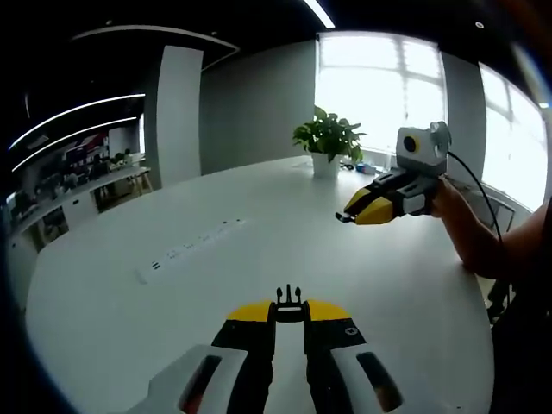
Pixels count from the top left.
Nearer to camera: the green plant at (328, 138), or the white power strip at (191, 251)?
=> the white power strip
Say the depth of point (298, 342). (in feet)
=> 0.6 feet
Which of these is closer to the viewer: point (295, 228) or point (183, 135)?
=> point (295, 228)
